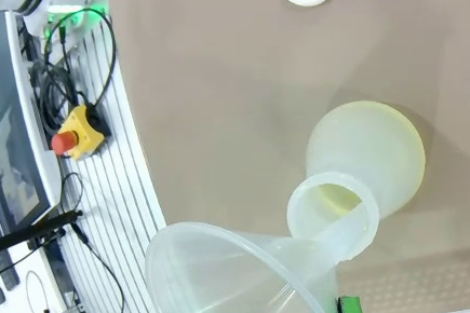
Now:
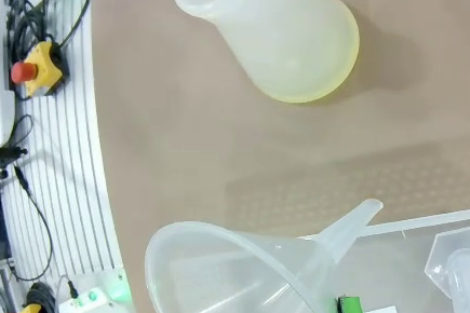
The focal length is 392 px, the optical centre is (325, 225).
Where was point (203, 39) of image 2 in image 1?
[261, 140]
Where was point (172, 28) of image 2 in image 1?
[225, 125]
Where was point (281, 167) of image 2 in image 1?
[356, 265]
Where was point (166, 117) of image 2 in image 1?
[237, 215]
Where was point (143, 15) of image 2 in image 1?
[189, 108]
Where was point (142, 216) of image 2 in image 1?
hidden
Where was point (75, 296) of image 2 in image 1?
out of view
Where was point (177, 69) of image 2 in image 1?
[239, 169]
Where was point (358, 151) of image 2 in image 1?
[426, 252]
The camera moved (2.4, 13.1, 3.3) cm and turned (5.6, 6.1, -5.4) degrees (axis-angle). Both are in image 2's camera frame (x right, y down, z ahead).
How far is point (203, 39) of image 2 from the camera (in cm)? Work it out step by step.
In image 1: (261, 140)
Lens distortion: too large to triangulate
Depth ≈ 35.0 cm
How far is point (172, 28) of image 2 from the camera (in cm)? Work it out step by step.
In image 1: (225, 125)
Lens distortion: too large to triangulate
Depth ≈ 35.7 cm
